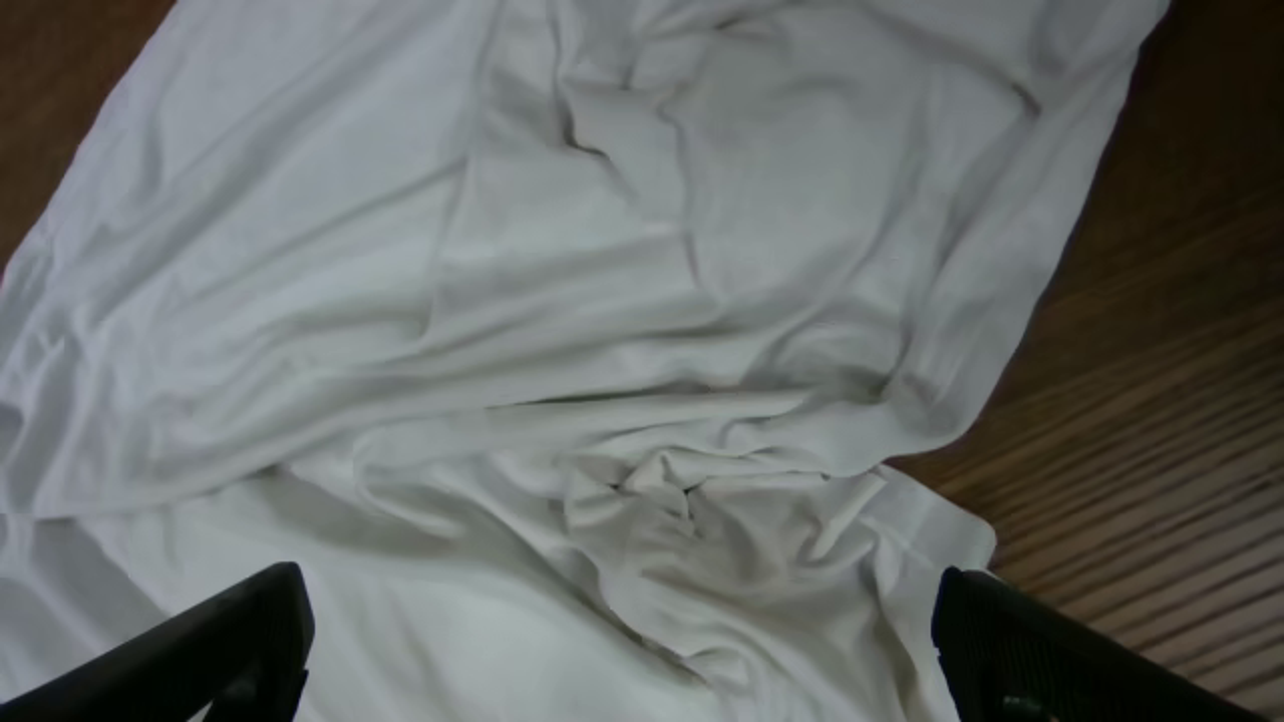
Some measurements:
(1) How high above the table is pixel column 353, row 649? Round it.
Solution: about 0 inches
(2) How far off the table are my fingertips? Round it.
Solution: about 6 inches
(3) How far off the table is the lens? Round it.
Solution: about 9 inches
